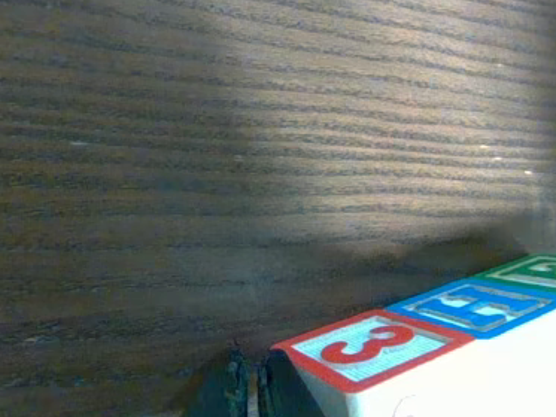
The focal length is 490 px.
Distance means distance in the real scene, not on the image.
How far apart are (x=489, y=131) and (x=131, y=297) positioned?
105mm

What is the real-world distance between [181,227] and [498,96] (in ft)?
0.323

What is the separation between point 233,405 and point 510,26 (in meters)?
0.129

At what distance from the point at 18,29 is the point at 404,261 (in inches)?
3.78

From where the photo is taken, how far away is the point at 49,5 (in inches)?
3.18

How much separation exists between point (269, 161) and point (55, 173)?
0.042 metres

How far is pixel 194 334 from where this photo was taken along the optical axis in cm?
9.4

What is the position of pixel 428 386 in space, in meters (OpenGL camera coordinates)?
(0.026, -0.031, -0.086)

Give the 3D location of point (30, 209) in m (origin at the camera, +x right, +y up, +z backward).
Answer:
(-0.042, 0.000, -0.080)

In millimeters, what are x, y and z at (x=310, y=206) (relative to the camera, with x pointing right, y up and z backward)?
(7, 0, -107)

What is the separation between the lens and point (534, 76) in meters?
0.146

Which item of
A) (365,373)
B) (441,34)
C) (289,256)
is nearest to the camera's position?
(365,373)

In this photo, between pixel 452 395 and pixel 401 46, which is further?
pixel 401 46

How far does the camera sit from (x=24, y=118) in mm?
79

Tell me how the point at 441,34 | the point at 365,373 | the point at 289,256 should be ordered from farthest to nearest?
the point at 441,34 → the point at 289,256 → the point at 365,373

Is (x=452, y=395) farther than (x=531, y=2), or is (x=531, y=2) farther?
(x=531, y=2)

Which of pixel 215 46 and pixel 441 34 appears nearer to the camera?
pixel 215 46

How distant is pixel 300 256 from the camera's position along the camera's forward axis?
0.106 metres

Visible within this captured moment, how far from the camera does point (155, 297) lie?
3.56 inches

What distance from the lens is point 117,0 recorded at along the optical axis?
0.284 feet

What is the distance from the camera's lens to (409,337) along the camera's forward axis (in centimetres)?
9.8

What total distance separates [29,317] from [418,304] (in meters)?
0.083

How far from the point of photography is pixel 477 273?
0.134m
